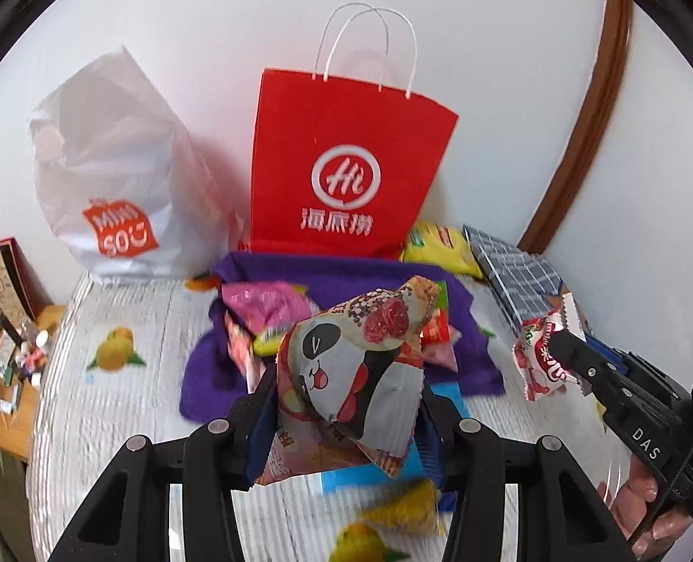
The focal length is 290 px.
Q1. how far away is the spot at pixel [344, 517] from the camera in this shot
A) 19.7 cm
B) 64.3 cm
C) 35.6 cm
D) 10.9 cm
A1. A

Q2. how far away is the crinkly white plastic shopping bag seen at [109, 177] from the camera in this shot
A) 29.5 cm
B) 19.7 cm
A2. B

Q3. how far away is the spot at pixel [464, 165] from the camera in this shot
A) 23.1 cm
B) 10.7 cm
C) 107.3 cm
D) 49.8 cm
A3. D

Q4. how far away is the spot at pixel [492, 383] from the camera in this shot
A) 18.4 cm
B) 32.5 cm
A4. B

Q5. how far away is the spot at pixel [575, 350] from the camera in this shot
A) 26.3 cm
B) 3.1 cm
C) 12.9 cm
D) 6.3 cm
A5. C

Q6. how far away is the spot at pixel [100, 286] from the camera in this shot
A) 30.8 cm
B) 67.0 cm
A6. A

